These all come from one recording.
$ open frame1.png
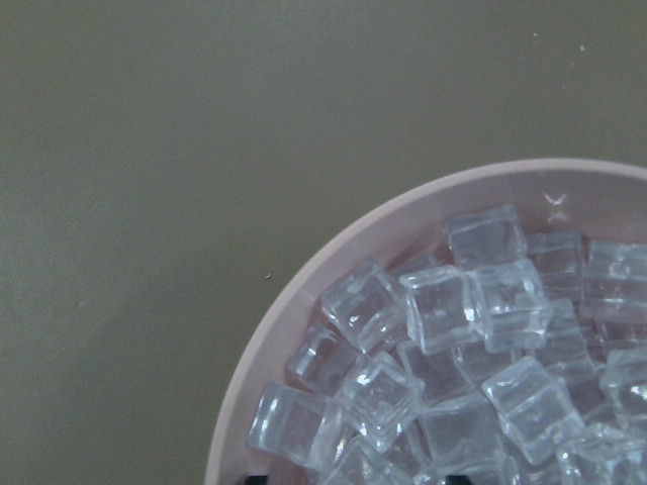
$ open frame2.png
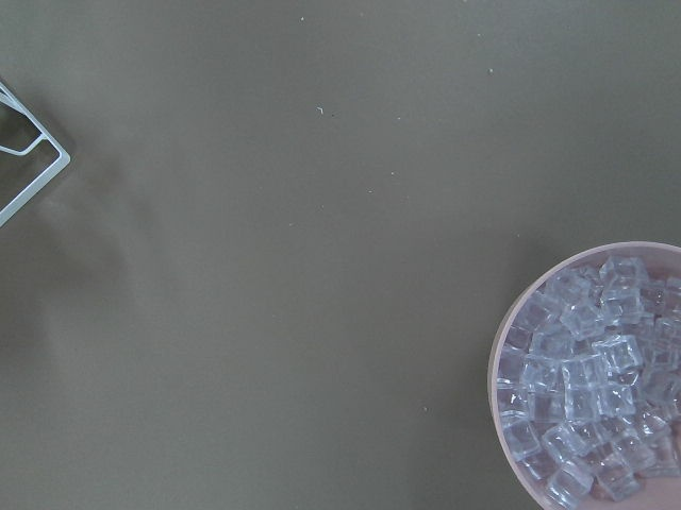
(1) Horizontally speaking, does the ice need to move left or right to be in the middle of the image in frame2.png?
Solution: Left
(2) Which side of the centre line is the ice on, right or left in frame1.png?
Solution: Right
